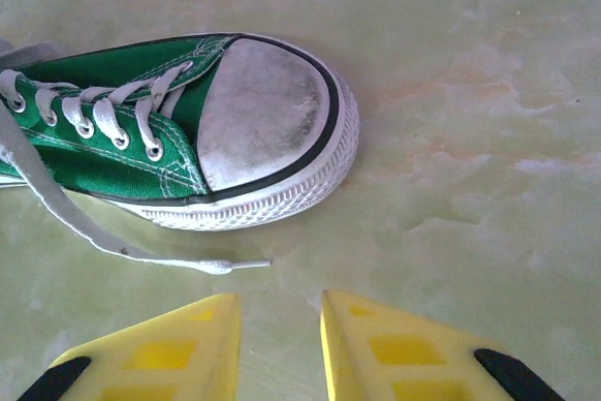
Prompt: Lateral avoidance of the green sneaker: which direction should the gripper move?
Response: Right

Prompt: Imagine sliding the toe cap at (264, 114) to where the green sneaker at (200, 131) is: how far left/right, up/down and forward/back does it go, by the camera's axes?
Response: Left: 1.0 in / down: 0.3 in / forward: 0.1 in

